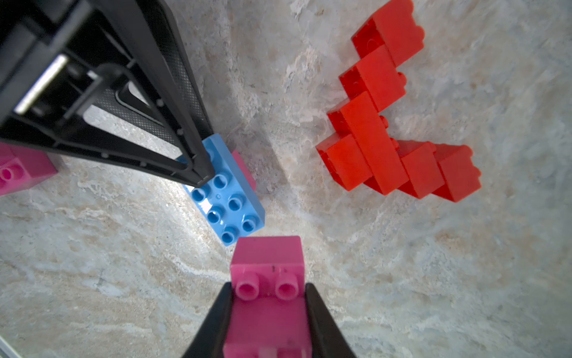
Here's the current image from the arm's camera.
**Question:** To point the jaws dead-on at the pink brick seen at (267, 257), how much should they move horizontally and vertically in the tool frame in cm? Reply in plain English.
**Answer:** Move the gripper 0.3 centimeters left and 2.0 centimeters up.

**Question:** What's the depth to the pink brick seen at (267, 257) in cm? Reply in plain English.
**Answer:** About 8.9 centimeters.

